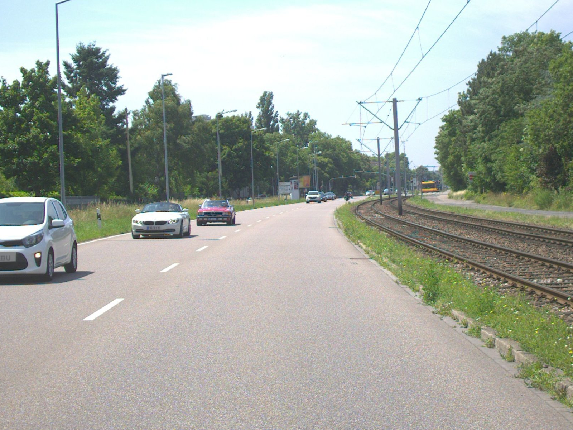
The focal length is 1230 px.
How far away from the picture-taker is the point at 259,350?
11.4 metres

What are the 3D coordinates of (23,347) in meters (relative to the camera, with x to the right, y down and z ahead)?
(-2.54, 1.26, 11.87)

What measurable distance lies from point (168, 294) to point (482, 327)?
607cm

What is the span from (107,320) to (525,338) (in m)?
5.07

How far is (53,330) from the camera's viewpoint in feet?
43.4

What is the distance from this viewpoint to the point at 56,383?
952 cm

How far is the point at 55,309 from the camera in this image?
51.5 ft

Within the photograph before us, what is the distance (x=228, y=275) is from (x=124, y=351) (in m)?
10.1

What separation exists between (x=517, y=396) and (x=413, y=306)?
6.88 metres

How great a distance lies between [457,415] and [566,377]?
111 cm

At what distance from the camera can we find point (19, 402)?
28.8 ft

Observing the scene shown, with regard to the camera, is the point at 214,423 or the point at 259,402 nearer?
the point at 214,423

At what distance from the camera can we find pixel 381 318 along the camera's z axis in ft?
47.1

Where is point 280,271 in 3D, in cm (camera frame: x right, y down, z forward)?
(-12, 103, 2240)

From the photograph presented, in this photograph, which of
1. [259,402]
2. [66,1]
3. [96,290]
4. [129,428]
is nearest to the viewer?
[129,428]

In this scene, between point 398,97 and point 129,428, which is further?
point 398,97

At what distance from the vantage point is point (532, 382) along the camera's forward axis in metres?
9.37

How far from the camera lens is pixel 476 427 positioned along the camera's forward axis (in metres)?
7.82

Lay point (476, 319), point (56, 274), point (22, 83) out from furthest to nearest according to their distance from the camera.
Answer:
point (22, 83), point (56, 274), point (476, 319)

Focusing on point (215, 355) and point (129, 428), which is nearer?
point (129, 428)

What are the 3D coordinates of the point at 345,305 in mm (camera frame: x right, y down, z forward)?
(767, 1172, 15930)

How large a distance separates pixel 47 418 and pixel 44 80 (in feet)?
231

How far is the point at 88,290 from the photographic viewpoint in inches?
729
